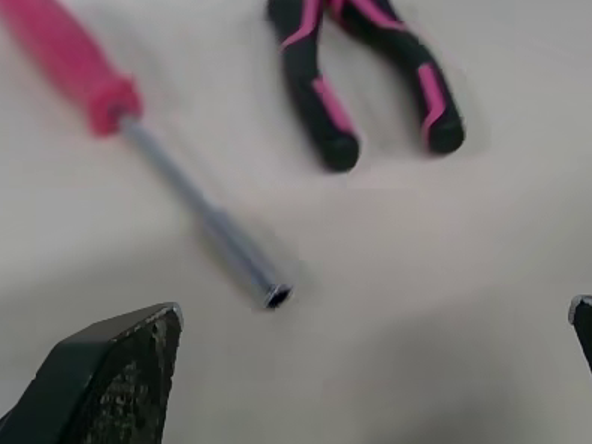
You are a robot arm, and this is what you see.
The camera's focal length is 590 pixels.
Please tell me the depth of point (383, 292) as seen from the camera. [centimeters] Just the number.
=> 14.8
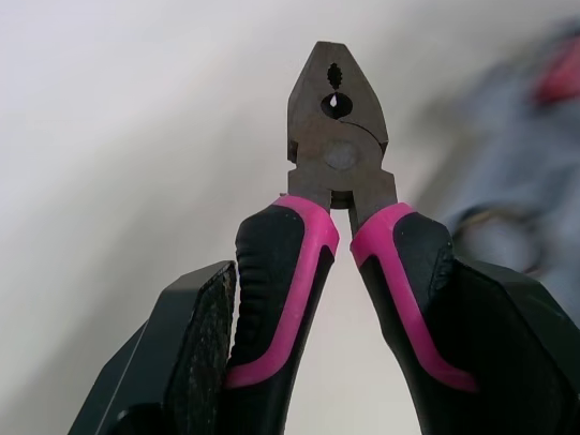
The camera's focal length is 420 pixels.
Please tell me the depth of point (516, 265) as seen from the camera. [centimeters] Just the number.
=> 17.9
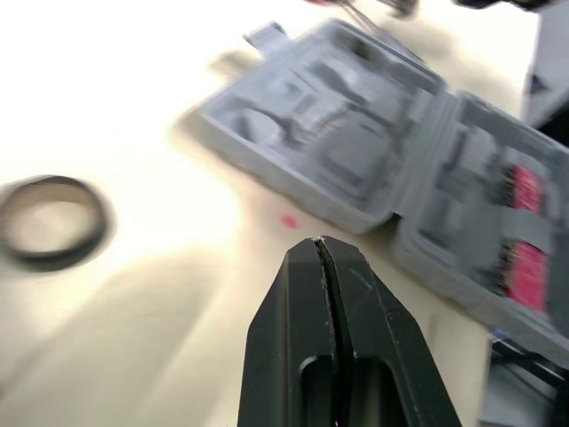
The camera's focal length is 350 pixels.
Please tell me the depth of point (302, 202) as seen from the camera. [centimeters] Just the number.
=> 18.4
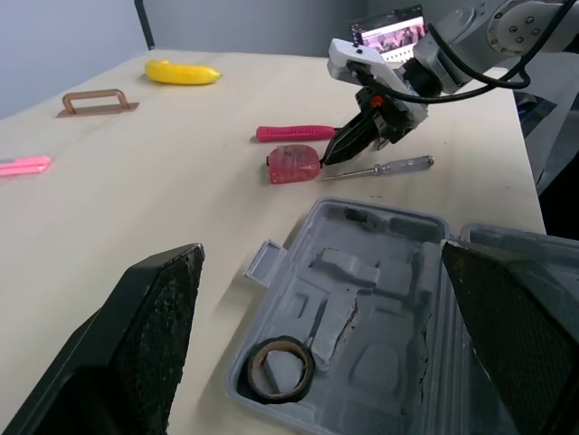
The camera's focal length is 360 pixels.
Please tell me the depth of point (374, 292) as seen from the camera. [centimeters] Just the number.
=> 25.9
